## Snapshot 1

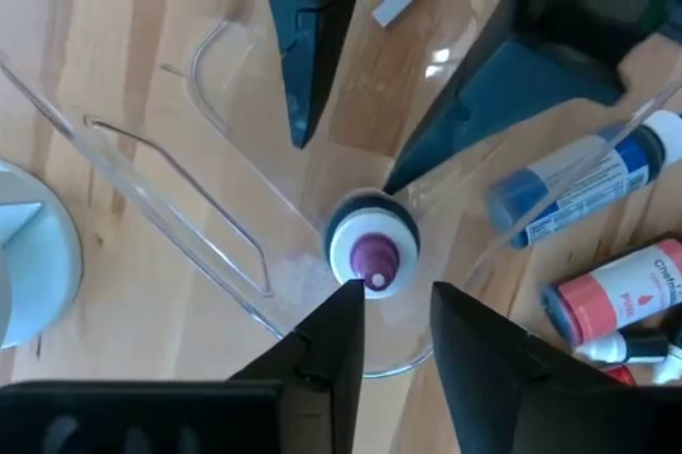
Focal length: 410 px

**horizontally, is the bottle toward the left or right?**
right

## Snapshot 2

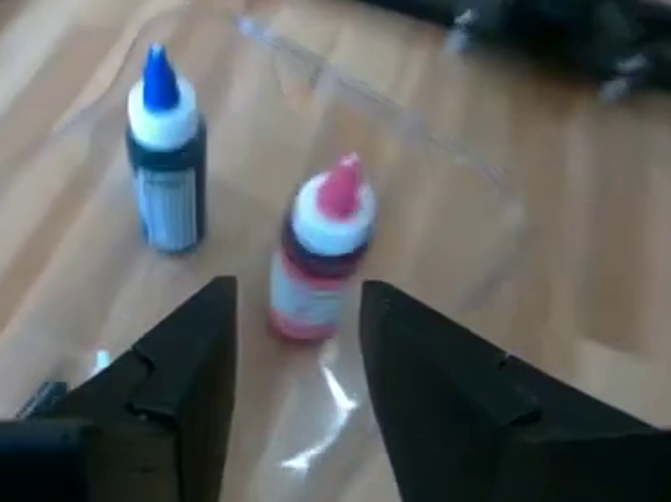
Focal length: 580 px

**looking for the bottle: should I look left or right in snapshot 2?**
left

